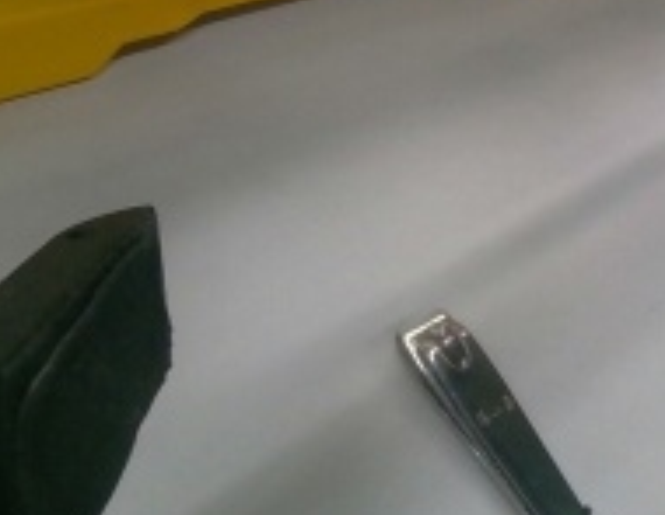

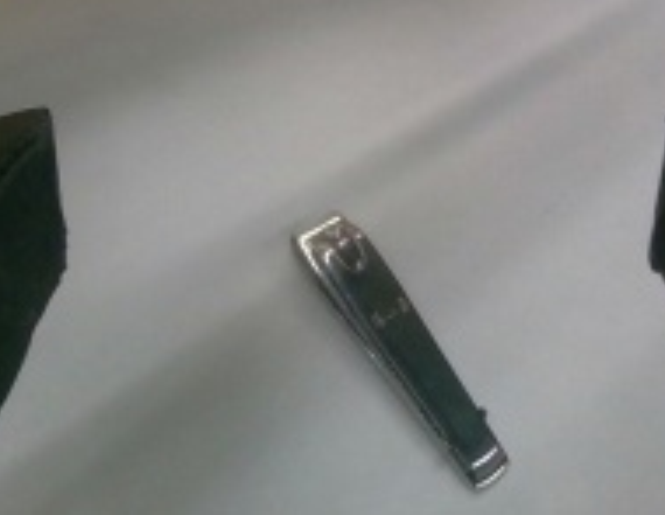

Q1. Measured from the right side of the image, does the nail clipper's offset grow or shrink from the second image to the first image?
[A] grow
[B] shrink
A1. B

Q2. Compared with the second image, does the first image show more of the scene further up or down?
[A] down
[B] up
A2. B

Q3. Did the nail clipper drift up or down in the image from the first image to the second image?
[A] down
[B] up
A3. B

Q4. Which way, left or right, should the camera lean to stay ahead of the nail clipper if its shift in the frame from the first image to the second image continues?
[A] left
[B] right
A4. A

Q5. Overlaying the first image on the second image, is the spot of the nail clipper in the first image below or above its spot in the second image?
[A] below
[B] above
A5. A

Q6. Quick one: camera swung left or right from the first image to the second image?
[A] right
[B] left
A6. A

